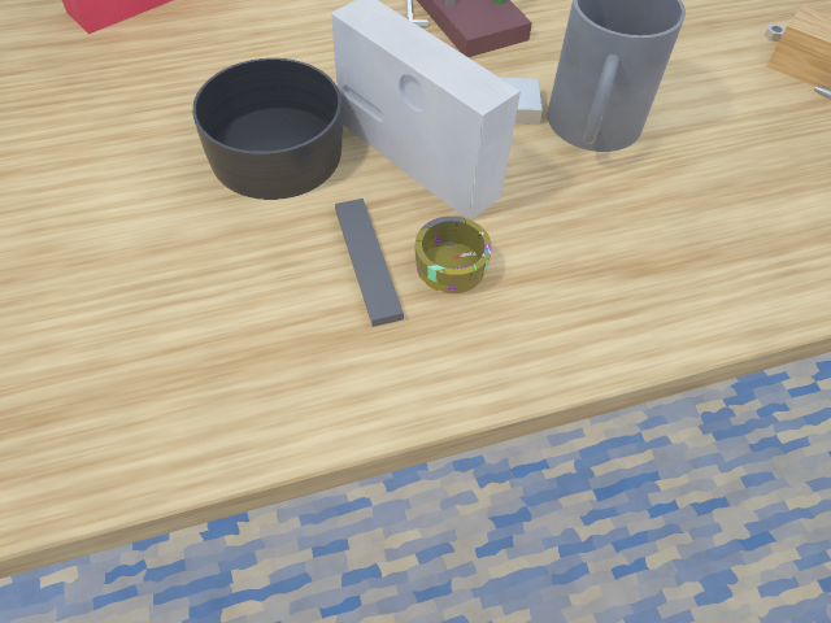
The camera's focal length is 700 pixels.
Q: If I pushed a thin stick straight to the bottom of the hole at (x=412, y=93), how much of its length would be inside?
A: 0.4 centimetres
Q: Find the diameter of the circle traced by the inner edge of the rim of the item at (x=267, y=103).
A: 11.0 centimetres
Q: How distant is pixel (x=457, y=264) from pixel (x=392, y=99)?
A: 13.6 centimetres
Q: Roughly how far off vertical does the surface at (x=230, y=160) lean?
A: 1°
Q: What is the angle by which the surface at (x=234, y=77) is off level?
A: 89°
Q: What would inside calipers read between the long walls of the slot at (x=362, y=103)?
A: 1.3 centimetres
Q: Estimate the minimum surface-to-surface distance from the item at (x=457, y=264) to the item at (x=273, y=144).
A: 10.2 centimetres
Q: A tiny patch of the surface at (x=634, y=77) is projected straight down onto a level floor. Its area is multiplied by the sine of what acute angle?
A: 0°
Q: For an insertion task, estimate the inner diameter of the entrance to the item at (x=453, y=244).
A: 4.6 centimetres
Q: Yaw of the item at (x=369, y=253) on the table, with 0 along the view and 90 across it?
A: 19°
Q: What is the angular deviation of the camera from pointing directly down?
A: 35°
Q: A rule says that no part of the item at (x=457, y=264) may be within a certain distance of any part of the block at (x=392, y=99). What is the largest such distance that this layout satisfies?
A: 2.0 centimetres
